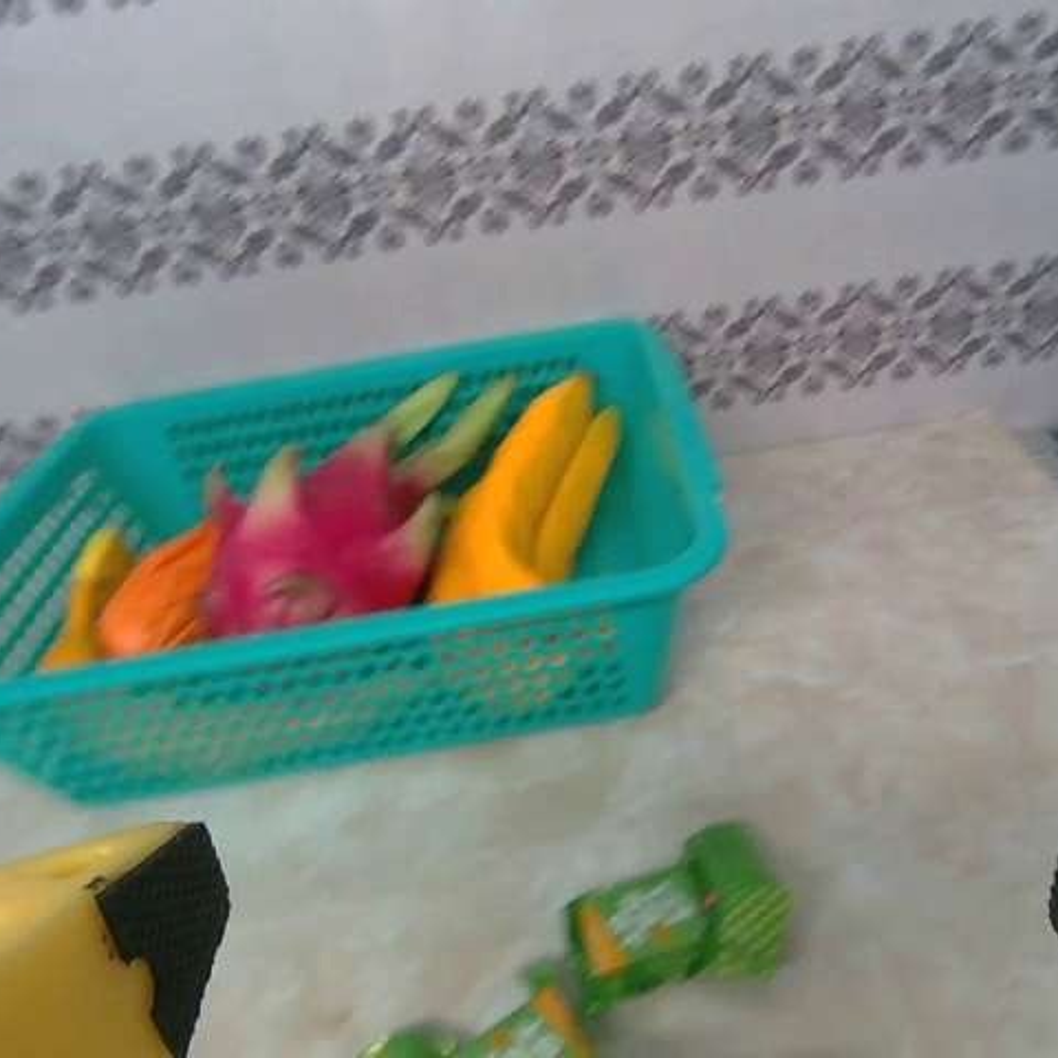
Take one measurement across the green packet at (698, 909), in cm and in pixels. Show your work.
True size ~ 7.7 cm
Edges: (568, 940), (785, 889)
Size in pixels = sqrt((785 - 568)**2 + (940 - 889)**2) = 223 px
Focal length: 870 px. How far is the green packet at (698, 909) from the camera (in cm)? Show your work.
Distance from the camera = focal length * true size / size in pixels = 870 * 7.7 / 223 = 30.0 cm
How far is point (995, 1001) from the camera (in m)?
0.279
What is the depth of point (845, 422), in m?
0.580
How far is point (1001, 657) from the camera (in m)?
0.401
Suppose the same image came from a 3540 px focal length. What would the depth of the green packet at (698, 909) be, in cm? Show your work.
Distance from the camera = focal length * true size / size in pixels = 3540 * 7.7 / 223 = 122.2 cm
